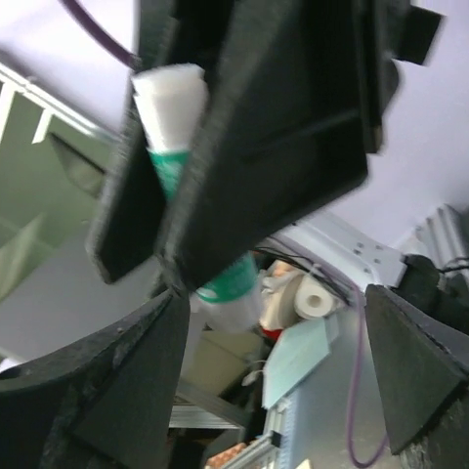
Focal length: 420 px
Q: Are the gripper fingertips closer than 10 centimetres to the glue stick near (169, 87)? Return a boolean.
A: true
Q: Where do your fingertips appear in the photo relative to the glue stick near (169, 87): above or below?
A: below
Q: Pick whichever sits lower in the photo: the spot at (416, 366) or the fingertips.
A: the spot at (416, 366)
